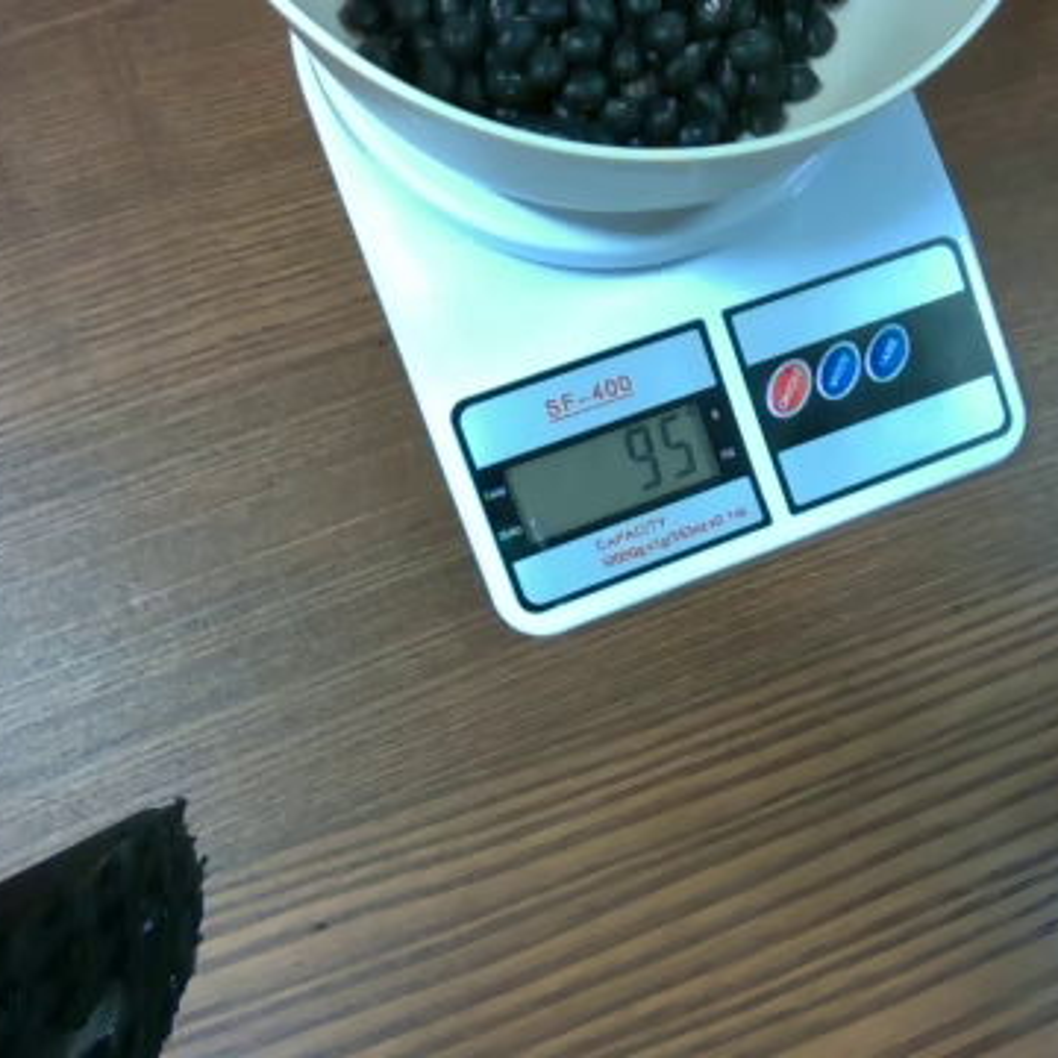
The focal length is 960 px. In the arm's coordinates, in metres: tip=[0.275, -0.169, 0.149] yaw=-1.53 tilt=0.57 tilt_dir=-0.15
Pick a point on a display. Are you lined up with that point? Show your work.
Display: pixel (645, 459)
Spot straight below the gripper: (585, 717)
Offset right in the image ≈ 0.013 m
Offset up in the image ≈ 0.067 m
Image right, in the arm's axes = (cos(yaw), sin(yaw)) = (cos(-1.53), sin(-1.53)) = (0.041, -0.999)
Image up, in the arm's axes = (-sin(yaw), cos(yaw)) = (0.999, 0.041)
Move = offset right * image right + offset up * image up = 0.013 * (0.041, -0.999) + 0.067 * (0.999, 0.041) = (0.067, -0.010) m
New position = tip + move = (0.275, -0.169) + (0.067, -0.010) = (0.342, -0.179) m
Length of the move = sqrt(0.067^2 + (-0.010)^2) = 0.068 m
Lined up (within 0.02 m)? 0.068 >= 0.02, so no
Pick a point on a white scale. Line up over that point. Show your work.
White scale: pixel (709, 377)
Spot straight below the gripper: (585, 717)
Offset right in the image ≈ 0.029 m
Offset up in the image ≈ 0.088 m
Image right, in the arm's axes = (cos(yaw), sin(yaw)) = (cos(-1.53), sin(-1.53)) = (0.041, -0.999)
Image up, in the arm's axes = (-sin(yaw), cos(yaw)) = (0.999, 0.041)
Move = offset right * image right + offset up * image up = 0.029 * (0.041, -0.999) + 0.088 * (0.999, 0.041) = (0.089, -0.025) m
New position = tip + move = (0.275, -0.169) + (0.089, -0.025) = (0.364, -0.194) m
Length of the move = sqrt(0.089^2 + (-0.025)^2) = 0.092 m
Lined up to begin with (within 0.02 m)? 0.092 >= 0.02, so no
